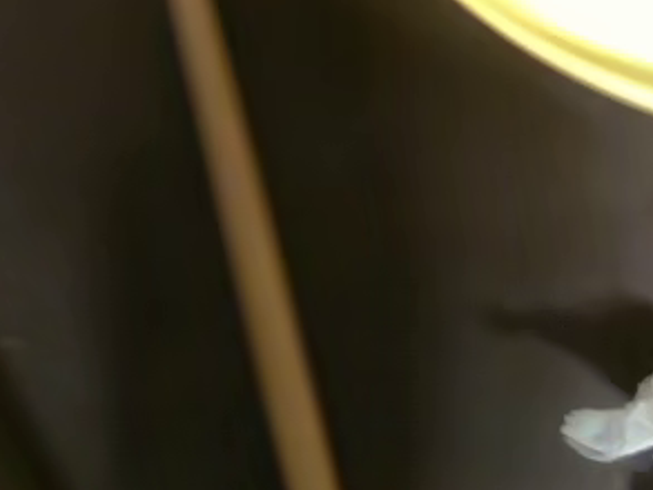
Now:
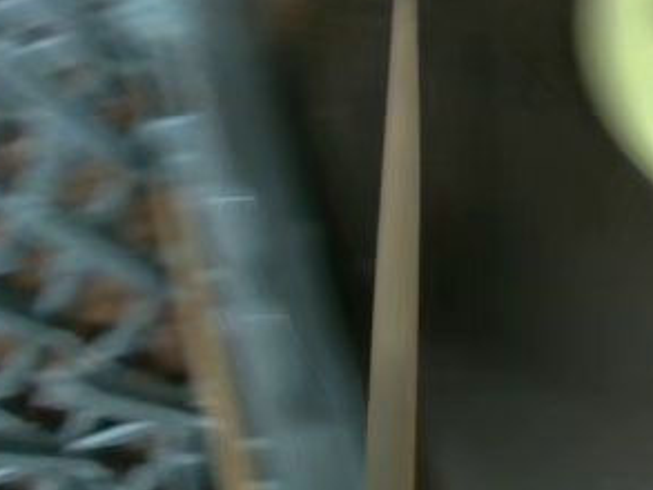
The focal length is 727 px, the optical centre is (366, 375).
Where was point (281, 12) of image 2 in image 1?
out of view
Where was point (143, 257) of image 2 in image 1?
out of view
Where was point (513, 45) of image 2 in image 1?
out of view
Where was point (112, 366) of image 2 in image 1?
out of view
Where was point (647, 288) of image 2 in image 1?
[480, 155]
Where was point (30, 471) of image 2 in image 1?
out of view
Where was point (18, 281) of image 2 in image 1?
out of view
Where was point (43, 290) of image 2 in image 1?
out of view
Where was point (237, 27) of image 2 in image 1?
out of view
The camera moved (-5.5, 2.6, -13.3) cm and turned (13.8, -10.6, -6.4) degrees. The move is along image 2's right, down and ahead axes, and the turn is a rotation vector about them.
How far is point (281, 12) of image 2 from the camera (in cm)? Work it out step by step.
Match in image 1: out of view, so can't triangulate
Estimated depth ≈ 29.4 cm
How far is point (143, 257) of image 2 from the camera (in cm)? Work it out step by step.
Match in image 1: out of view, so can't triangulate
Estimated depth ≈ 28.7 cm
